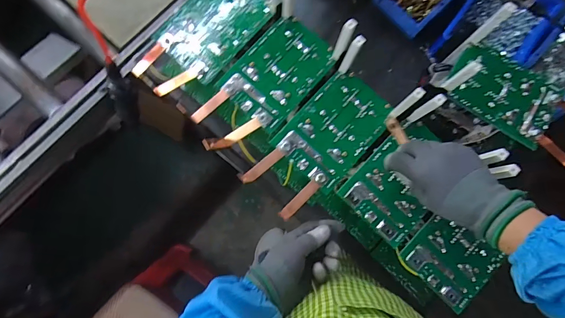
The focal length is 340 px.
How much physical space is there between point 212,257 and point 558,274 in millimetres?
1152

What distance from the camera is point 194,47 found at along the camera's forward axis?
517 millimetres

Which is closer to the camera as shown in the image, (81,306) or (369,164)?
(369,164)

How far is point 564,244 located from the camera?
304 millimetres

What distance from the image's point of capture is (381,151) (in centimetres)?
49.9

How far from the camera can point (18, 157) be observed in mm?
613

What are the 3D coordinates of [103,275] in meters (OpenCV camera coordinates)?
(-0.654, 0.426, 1.256)

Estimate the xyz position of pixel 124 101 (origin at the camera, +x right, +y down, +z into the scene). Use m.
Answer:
(-0.289, -0.104, 0.626)

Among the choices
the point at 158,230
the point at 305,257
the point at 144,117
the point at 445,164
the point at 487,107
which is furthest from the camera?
the point at 158,230

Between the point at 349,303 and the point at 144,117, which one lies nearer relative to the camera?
the point at 349,303

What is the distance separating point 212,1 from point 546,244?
52.7cm

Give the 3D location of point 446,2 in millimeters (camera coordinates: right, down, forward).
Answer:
(294, -279, 615)

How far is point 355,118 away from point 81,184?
3.638 ft

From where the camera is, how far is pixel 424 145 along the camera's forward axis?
41.5cm

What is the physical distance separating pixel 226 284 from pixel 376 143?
11.15 inches

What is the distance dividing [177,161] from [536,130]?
1094mm

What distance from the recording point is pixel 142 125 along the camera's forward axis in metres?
1.199

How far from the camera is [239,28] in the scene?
52.6cm

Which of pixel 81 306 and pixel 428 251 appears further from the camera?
pixel 81 306

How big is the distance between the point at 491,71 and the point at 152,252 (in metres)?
1.249

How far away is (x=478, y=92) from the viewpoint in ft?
1.728

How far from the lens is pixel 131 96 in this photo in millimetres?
625

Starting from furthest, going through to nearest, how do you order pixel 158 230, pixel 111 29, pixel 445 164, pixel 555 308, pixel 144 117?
pixel 158 230 → pixel 144 117 → pixel 111 29 → pixel 445 164 → pixel 555 308
